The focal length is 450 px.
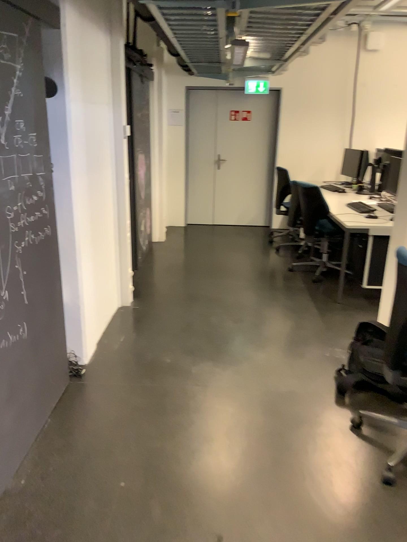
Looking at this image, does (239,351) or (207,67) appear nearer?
(239,351)

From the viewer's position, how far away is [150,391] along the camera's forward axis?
273 cm

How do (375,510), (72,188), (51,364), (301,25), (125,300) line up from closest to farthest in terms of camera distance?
(375,510) < (51,364) < (72,188) < (301,25) < (125,300)

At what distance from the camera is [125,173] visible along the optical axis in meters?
3.79

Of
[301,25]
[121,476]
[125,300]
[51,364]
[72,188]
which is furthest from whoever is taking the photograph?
[125,300]

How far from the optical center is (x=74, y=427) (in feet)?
7.84

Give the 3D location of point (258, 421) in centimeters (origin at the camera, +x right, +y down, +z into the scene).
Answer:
(31, 86, 248)

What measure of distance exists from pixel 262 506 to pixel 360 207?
342 cm

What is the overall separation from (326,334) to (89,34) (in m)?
2.68

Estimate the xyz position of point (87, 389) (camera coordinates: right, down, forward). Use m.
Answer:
(-0.70, 0.75, 2.73)

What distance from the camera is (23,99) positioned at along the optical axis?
78.3 inches

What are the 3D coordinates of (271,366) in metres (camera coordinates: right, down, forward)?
(0.46, 0.68, 3.04)

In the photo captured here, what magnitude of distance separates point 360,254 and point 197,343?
6.47 ft

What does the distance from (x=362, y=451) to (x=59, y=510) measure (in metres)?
1.46

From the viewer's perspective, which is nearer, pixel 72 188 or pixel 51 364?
pixel 51 364

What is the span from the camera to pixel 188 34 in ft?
10.5

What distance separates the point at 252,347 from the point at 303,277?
5.40 ft

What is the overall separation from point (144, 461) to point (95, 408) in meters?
0.52

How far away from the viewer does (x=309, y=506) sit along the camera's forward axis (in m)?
1.94

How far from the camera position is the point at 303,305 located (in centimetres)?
403

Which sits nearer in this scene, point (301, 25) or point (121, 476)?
point (121, 476)

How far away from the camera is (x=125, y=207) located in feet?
12.7

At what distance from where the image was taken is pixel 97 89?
10.0 feet
